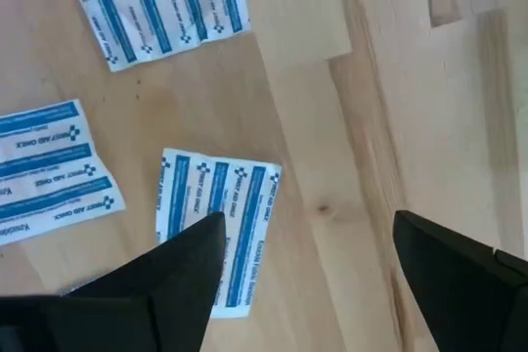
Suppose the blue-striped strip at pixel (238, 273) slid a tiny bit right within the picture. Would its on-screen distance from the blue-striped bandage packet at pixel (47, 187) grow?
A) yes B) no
A) yes
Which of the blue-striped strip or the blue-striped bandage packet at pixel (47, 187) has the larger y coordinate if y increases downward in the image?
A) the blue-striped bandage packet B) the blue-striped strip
B) the blue-striped strip
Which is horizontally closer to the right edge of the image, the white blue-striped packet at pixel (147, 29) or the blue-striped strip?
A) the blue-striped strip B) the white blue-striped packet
A) the blue-striped strip
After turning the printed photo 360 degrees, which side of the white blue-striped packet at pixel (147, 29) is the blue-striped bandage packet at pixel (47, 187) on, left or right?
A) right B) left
B) left
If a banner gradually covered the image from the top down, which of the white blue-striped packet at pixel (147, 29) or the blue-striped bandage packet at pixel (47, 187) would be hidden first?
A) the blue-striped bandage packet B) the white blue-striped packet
B) the white blue-striped packet
